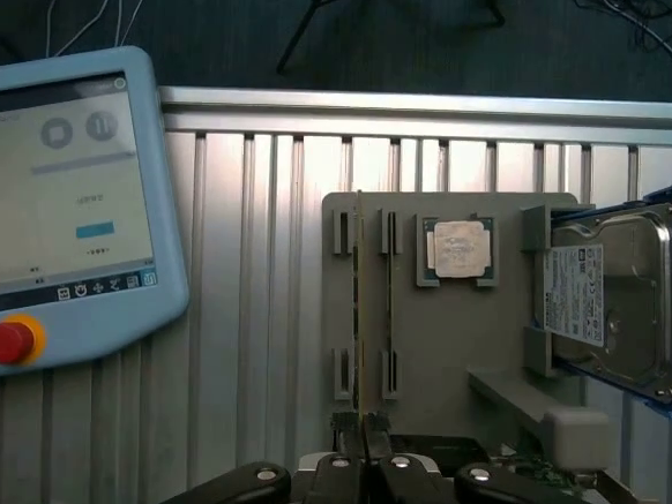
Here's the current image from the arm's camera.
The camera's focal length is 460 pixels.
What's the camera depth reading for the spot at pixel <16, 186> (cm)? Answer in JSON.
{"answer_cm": 33.7}
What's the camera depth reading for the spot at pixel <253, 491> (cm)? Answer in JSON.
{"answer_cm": 9.0}
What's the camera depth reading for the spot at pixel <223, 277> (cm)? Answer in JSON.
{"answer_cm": 36.7}
